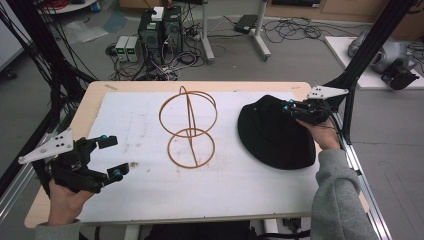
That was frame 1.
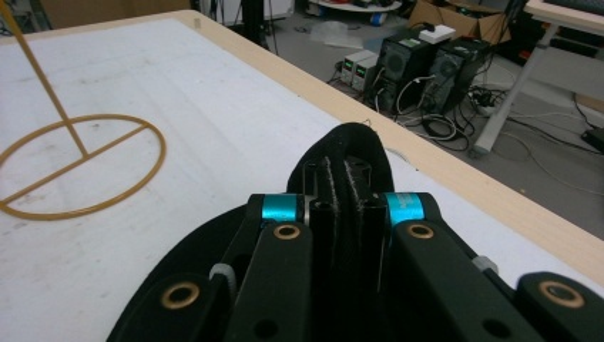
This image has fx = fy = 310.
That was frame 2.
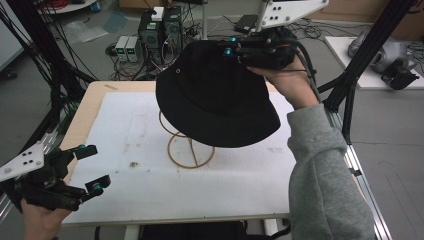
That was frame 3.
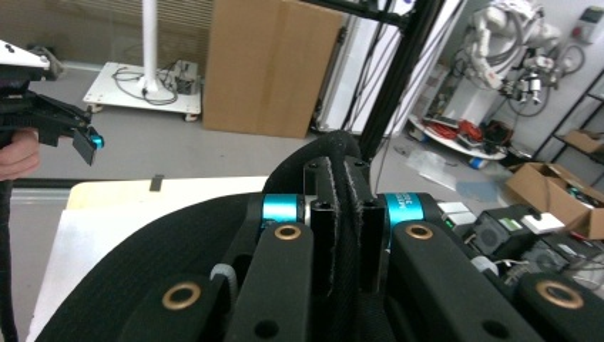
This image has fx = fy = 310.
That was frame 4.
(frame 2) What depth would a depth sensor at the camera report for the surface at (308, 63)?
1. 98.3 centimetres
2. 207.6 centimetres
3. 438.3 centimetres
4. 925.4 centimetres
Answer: 2
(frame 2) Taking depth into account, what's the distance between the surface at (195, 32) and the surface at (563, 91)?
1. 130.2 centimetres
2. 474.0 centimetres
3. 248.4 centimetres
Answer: 3
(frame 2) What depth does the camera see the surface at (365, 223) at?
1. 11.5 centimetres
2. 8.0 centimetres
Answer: 2
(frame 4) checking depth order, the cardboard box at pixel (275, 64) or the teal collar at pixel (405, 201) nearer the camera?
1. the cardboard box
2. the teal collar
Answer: 2
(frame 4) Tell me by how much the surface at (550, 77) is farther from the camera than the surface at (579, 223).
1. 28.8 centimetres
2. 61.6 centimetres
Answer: 2
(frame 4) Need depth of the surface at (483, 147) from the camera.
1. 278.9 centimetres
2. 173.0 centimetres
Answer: 1
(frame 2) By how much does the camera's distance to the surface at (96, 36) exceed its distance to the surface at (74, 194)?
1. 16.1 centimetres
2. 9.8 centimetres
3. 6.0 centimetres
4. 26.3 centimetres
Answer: 4
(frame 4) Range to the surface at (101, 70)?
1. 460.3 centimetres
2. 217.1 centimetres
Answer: 2
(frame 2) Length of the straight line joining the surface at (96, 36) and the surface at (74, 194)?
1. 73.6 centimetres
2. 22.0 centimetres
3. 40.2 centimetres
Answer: 3
